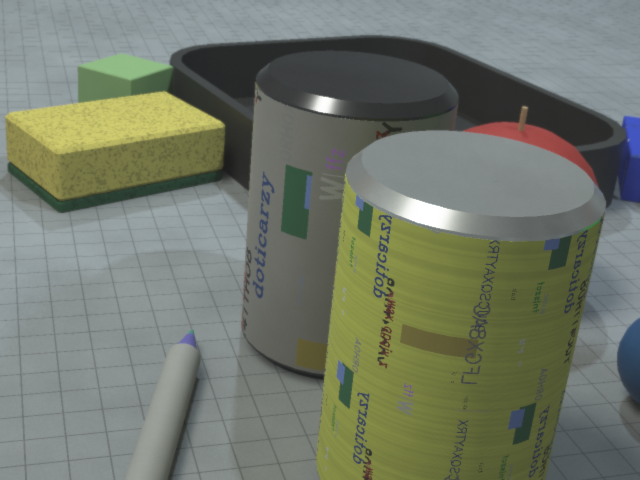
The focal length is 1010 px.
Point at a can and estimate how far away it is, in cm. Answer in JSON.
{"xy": [454, 308], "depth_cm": 26.4}
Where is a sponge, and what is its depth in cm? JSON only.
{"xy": [113, 149], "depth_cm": 50.1}
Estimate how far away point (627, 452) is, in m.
0.36
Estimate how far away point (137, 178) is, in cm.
51.6
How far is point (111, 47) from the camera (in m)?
0.78
